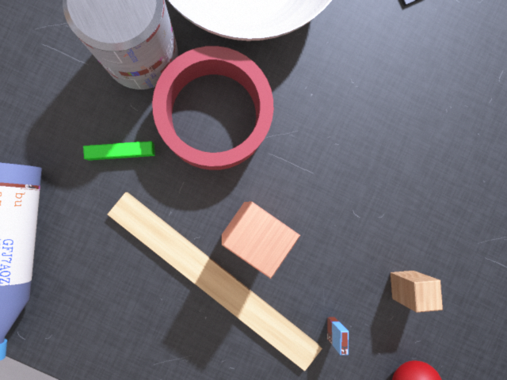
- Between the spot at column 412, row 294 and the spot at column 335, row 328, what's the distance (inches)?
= 3
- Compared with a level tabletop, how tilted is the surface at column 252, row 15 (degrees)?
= 0
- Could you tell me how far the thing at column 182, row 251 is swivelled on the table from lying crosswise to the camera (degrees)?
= 39
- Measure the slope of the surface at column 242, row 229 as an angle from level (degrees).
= 0
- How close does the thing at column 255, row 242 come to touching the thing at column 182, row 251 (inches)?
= 1
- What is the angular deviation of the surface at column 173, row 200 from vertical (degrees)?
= 90
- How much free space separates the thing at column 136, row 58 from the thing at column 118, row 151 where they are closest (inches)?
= 2
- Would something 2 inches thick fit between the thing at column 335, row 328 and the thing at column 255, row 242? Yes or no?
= Yes.
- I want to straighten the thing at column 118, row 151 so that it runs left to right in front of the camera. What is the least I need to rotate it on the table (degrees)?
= 4
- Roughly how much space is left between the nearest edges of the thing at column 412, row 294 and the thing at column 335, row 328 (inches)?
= 2
